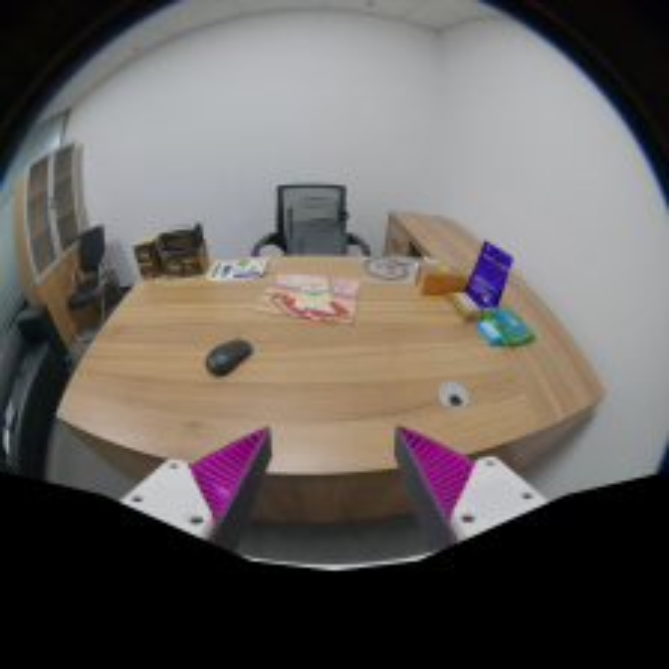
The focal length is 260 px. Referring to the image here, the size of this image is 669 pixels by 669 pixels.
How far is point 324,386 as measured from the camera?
488mm

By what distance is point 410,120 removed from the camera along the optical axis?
1.369 m

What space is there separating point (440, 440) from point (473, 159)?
1.644 m

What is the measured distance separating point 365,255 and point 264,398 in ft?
3.579

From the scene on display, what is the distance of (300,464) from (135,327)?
0.584 m

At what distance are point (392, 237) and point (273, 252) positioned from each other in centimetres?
100.1

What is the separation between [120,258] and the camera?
174.4 cm

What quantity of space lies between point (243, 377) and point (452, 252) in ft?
3.393

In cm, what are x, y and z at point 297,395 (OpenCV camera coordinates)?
(-6.9, 11.4, 46.8)

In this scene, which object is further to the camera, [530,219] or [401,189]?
[401,189]

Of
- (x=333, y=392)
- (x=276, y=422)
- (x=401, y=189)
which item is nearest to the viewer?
(x=276, y=422)

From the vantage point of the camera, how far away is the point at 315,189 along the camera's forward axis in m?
1.412

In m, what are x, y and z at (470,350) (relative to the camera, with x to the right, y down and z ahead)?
(0.336, 0.044, 0.588)

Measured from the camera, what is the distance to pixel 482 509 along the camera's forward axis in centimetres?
6.4

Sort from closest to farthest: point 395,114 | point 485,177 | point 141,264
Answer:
1. point 141,264
2. point 485,177
3. point 395,114

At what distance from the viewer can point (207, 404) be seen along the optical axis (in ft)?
1.409

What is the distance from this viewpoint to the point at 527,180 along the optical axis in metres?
0.805

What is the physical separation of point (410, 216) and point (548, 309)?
3.305 feet

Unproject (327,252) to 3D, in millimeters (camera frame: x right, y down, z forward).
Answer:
(-43, -436, 1367)

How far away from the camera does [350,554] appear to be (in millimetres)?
773

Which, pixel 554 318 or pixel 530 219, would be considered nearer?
pixel 554 318

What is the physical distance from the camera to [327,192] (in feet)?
4.674

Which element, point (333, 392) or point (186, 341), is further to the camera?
point (186, 341)
